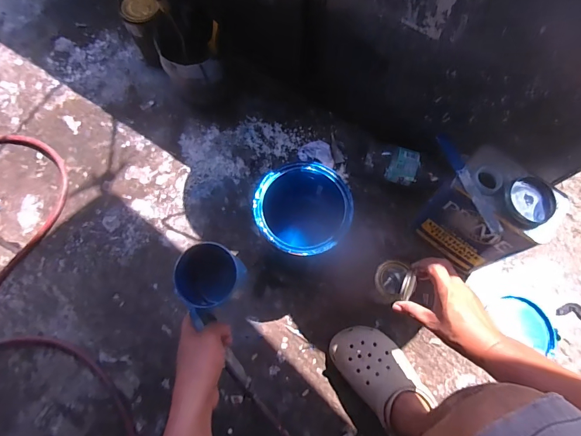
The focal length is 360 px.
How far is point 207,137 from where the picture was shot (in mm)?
882

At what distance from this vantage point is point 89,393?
719 millimetres

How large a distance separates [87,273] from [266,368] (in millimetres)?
422

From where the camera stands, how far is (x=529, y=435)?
25.2 cm

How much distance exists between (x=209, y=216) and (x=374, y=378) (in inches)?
18.63

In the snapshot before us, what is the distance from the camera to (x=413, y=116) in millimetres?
734

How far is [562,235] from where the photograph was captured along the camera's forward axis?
81.5cm

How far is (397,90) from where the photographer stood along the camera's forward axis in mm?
707

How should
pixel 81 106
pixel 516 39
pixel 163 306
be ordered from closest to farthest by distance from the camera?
pixel 516 39 → pixel 163 306 → pixel 81 106

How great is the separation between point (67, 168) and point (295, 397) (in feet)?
2.319

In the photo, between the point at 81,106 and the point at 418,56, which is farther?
the point at 81,106

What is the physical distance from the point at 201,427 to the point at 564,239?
84.4cm

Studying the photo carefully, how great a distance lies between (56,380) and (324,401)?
51.7cm

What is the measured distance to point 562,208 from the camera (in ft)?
1.851

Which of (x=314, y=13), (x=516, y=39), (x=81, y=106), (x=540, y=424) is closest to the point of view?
(x=540, y=424)

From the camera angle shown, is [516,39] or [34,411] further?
[34,411]

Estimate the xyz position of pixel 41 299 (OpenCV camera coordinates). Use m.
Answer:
(-0.513, 0.167, 0.776)

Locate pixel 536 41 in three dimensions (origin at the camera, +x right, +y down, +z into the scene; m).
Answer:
(0.328, -0.235, 0.468)

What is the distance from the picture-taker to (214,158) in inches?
34.17

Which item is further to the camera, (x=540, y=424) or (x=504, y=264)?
(x=504, y=264)

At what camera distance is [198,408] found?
0.411 m

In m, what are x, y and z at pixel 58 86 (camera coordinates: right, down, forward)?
(-0.574, -0.326, 0.917)

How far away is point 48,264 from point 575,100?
3.271ft
